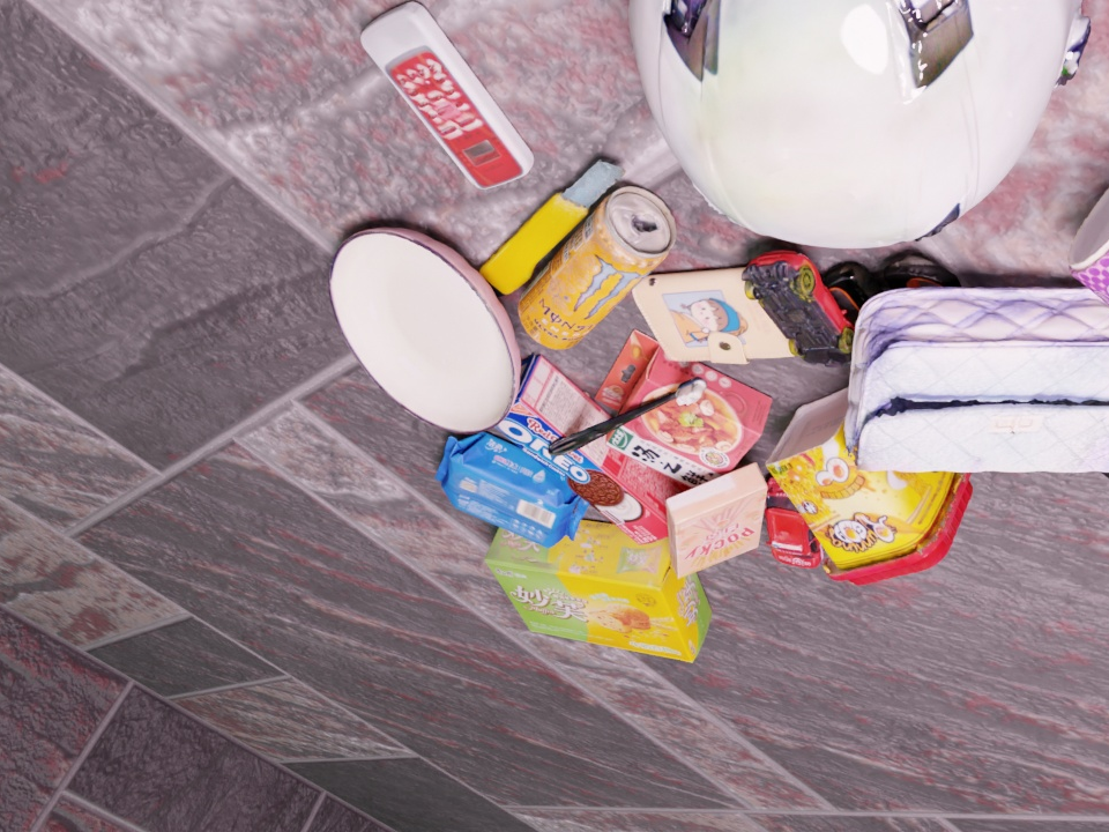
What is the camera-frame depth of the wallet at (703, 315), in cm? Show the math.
Edge pixels: (632, 292), (795, 356)
Physical size parallel to the image plane ≈ 13.1 cm
Size in the image = sqrt((795 - 632)^2 + (356 - 292)^2) = 175 px
Focal length ≈ 1060 px
Distance = focal length * physical size / size in the image = 1060 * 13.1 / 175 = 79.3 cm
